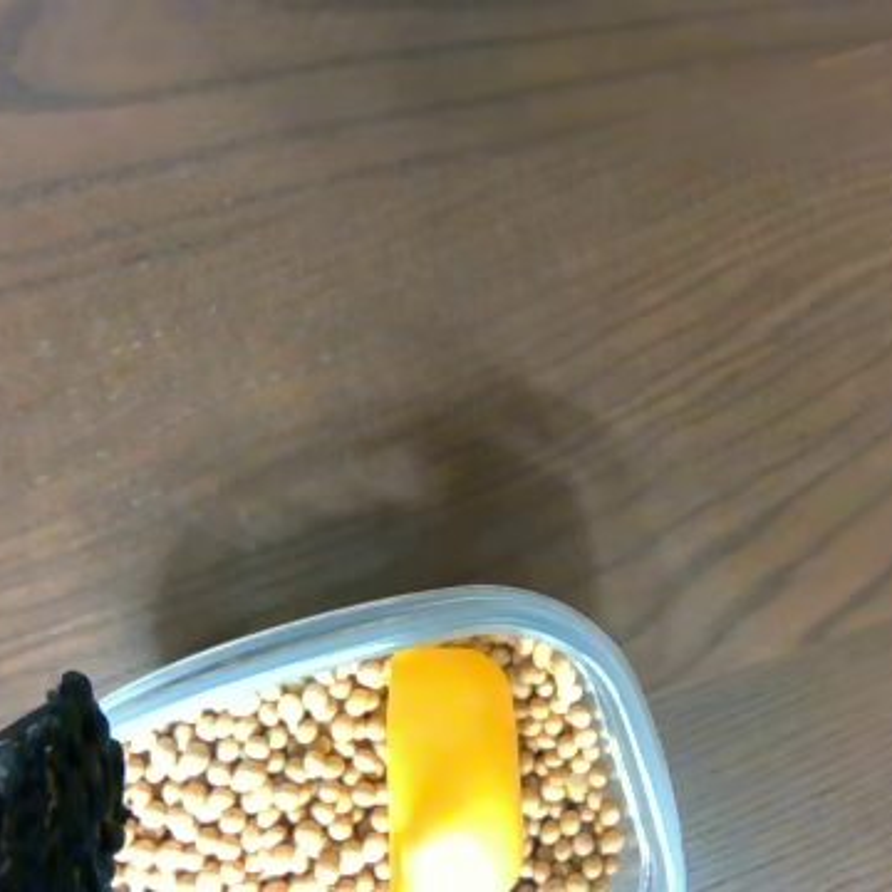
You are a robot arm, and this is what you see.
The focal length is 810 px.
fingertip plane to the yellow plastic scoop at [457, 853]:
5.5 cm
